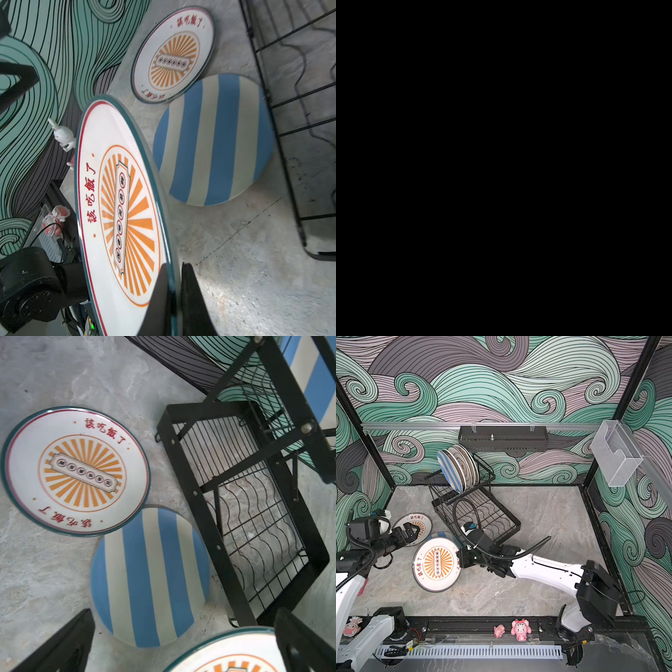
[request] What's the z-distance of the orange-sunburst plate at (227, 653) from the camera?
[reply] 151 millimetres
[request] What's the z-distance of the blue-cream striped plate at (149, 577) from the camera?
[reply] 311 millimetres
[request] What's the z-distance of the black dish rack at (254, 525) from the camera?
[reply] 403 millimetres
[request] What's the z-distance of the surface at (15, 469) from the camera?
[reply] 271 millimetres
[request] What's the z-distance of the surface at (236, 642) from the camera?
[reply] 148 millimetres
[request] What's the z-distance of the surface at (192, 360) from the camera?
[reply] 478 millimetres
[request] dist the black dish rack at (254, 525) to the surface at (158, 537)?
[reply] 220 millimetres
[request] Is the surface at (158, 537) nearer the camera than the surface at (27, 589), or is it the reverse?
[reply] The surface at (27, 589)
